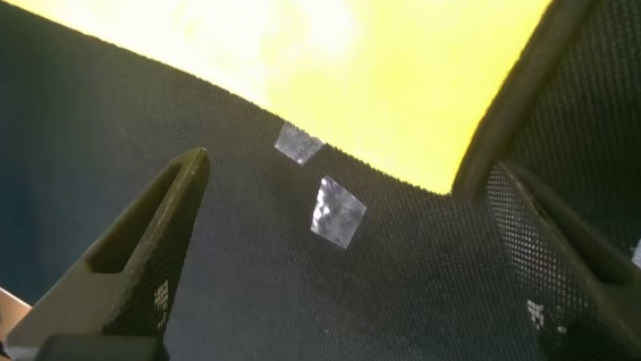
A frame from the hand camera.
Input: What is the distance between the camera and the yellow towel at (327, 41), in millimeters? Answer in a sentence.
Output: The yellow towel at (327, 41) appears at a camera distance of 120 mm.
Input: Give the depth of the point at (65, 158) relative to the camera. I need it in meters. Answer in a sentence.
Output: The point at (65, 158) has a depth from the camera of 0.198 m.
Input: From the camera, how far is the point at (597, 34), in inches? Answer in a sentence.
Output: The point at (597, 34) sits 4.0 in from the camera.
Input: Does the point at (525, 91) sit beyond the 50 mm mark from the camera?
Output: Yes.
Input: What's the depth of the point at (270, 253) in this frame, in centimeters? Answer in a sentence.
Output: The depth of the point at (270, 253) is 17.0 cm.
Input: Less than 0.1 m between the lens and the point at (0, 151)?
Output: No.
